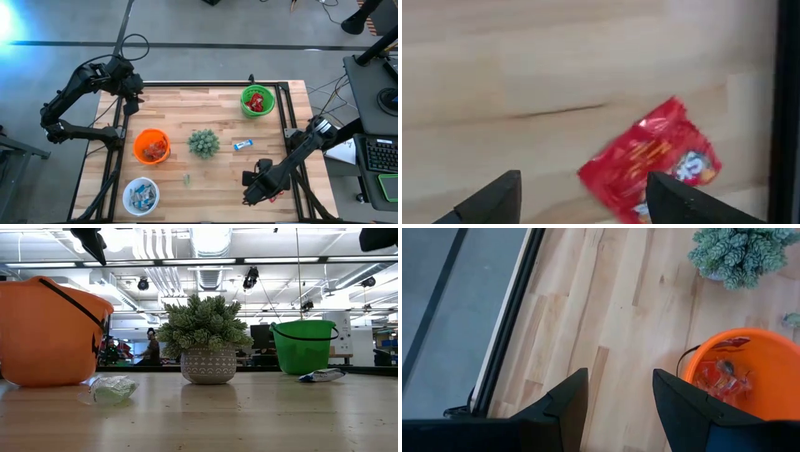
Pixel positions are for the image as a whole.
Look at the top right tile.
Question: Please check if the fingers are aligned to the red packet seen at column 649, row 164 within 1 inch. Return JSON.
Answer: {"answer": false}

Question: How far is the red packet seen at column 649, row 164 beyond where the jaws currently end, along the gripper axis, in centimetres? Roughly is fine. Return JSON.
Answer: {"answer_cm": 8}

